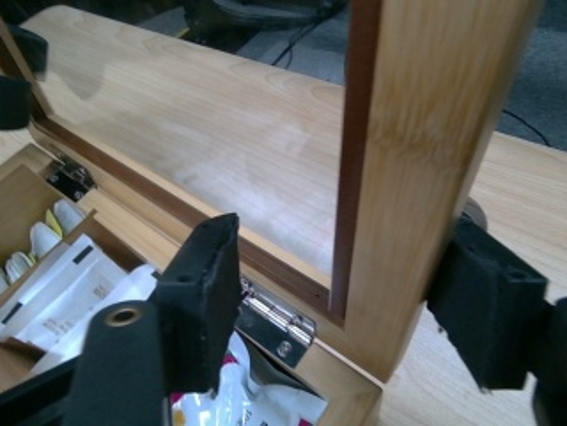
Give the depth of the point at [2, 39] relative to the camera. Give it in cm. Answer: That's 18 centimeters.
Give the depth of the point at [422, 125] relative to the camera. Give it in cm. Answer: That's 6 centimeters.
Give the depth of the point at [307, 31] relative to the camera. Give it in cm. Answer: That's 152 centimeters.
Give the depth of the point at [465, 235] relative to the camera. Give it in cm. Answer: That's 8 centimeters.
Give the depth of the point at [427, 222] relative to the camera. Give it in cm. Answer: That's 6 centimeters.
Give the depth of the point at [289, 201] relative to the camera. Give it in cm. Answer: That's 26 centimeters.
